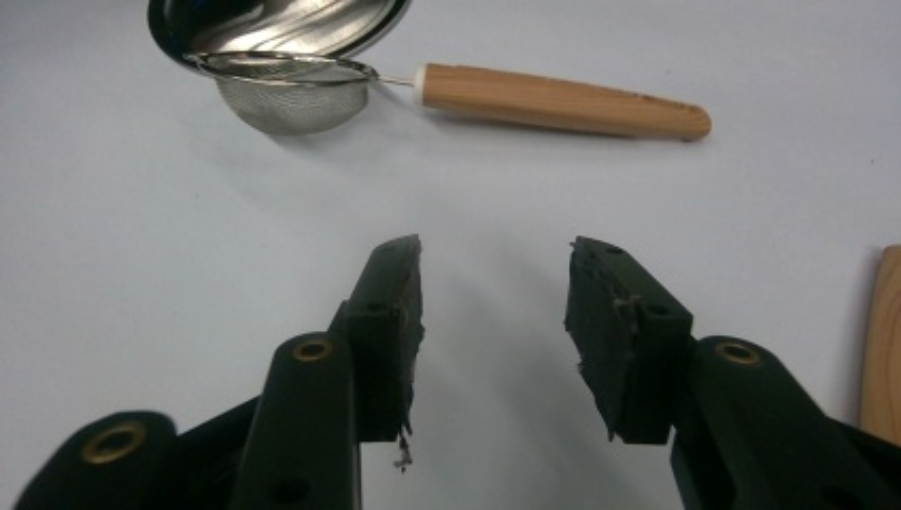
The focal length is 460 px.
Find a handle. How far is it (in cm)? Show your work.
Location: (517, 98)
Endpoints: (416, 83), (711, 125)
Size in pixels = sqrt((711 - 416)^2 + (125 - 83)^2) = 298 px
Real size: about 12.2 cm
Distance = focal length * real size / size in pixels = 460 * 12.2 / 298 = 18.8 cm
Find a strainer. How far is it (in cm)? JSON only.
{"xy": [296, 94], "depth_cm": 16.9}
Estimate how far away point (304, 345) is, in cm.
7.1
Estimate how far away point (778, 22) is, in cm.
23.2
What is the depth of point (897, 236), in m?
0.174
